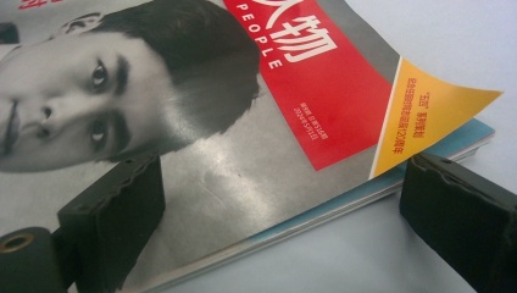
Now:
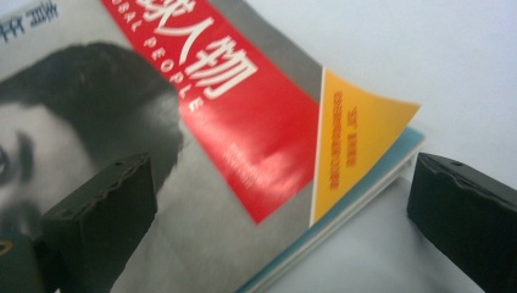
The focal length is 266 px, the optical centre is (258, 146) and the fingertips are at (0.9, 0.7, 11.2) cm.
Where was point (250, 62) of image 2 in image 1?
[331, 40]
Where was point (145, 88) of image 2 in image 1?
[232, 42]
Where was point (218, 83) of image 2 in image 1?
[298, 51]
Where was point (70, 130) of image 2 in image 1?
[161, 62]
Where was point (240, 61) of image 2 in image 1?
[322, 37]
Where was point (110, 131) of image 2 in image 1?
[196, 67]
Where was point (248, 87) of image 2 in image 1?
[325, 59]
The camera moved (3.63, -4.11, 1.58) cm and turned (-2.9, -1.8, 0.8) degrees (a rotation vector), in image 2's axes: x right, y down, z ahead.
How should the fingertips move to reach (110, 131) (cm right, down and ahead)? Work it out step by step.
In image 1: (196, 67)
Lens distortion: small
Without the rotation = (196, 67) rotated by (2.9, 1.8, -0.8) degrees = (203, 54)
Shift in x = 203 - 110 = 93 px
Pixels from centre = 203 - 258 = -55 px
Depth = (focal length * move right - pixels from centre * move ahead) / shift = (266 * 3.63 - (-55) * 1.58) / 93 = (965.58 - (-86.9)) / 93 = 1052.48 / 93 = 11.3 cm
Right of the camera = (x - centre x) * depth / focal length = (110 - 258) * 11.3 / 266 = -6.3 cm
Down from the camera = (y - centre y) * depth / focal length = (131 - 146) * 11.3 / 266 = -0.6 cm
Offset = (right, down, depth) - fingertips = (-6.3, -0.6, 11.3) - (0.9, 0.7, 11.2) = (-7.2, -1.3, 0.1) cm
Between the fingers? no
